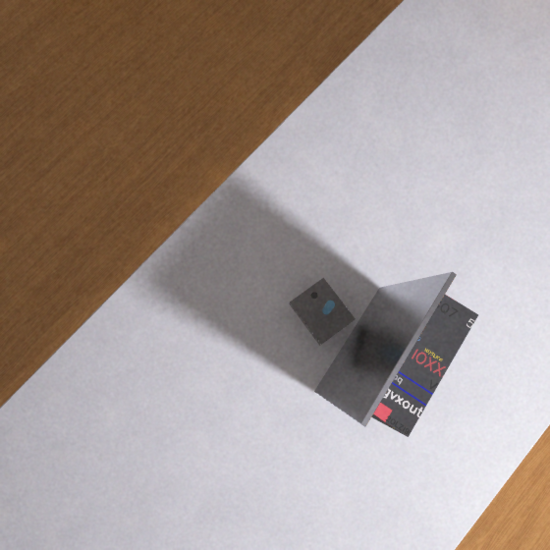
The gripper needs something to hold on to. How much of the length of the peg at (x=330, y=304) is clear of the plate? 5.2 cm
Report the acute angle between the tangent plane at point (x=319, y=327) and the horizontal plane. 0°
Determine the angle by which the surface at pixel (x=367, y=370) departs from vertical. 11°
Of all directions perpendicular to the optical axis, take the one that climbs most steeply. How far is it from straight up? 78°
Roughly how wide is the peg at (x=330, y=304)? 1.0 cm
